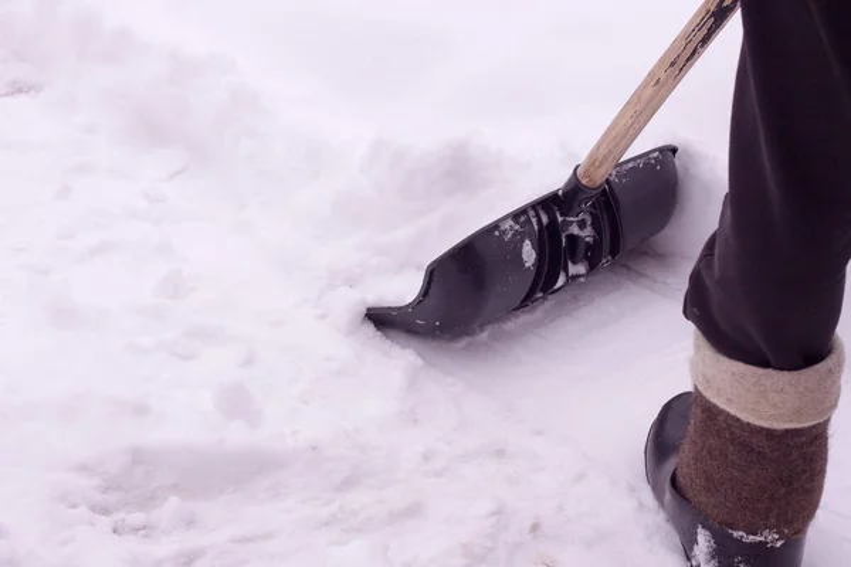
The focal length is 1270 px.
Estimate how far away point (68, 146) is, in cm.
192.6
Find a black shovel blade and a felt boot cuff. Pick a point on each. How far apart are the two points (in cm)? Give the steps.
Black shovel blade: at (539, 251), depth ≈ 167.2 cm
Felt boot cuff: at (769, 387), depth ≈ 119.5 cm
Difference across the image ≈ 22.3 cm
Depth difference = 167.2 - 119.5 = 47.7 cm
Straight-line distance = √(difference across the image² + depth difference²) = √(22.3² + 47.7²) = 52.7 cm
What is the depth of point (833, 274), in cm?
113.3
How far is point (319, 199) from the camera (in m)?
1.79
